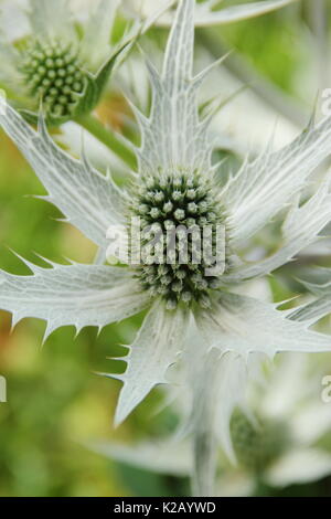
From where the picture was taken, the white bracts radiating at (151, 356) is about 7.3 in away.
